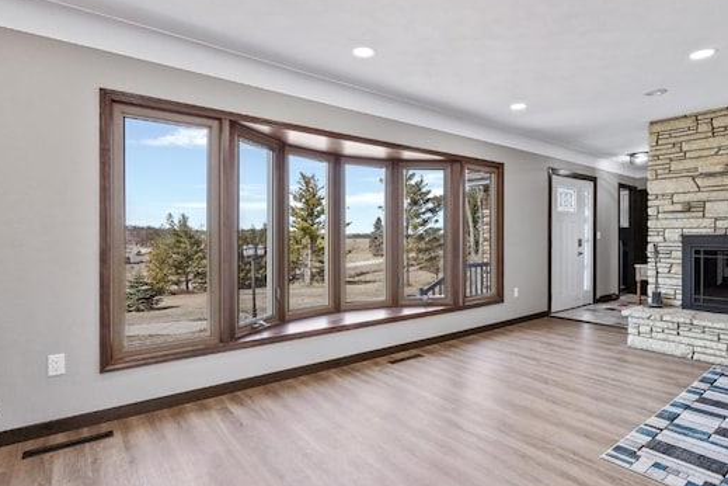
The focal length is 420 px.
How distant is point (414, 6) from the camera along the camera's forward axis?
2385 millimetres

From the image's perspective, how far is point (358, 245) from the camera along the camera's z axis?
15.1 ft

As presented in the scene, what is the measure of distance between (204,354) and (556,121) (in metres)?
4.39

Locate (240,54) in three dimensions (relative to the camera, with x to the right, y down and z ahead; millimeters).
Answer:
(-903, -1399, 3157)

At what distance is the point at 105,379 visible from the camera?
9.21ft

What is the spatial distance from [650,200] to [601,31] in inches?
116

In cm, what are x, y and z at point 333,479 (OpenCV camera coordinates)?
(-14, 116, 209)

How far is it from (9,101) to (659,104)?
5.29m

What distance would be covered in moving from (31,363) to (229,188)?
158cm

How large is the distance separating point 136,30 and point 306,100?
128cm

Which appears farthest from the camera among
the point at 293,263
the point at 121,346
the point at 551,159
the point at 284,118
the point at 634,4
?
the point at 551,159

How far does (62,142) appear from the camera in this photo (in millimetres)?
2670

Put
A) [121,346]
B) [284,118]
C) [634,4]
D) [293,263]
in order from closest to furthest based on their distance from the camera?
[634,4], [121,346], [284,118], [293,263]

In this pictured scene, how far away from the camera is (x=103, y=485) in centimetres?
214

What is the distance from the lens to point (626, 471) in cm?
203

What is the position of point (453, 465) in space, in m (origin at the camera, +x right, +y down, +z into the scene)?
(0.47, 1.16, 2.16)

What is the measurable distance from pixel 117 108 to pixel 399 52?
1.95m

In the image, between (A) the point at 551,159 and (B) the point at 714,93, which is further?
(A) the point at 551,159

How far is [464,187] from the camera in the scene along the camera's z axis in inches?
198

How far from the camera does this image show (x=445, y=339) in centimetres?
471

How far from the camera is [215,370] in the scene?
322cm

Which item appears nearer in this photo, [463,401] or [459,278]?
[463,401]
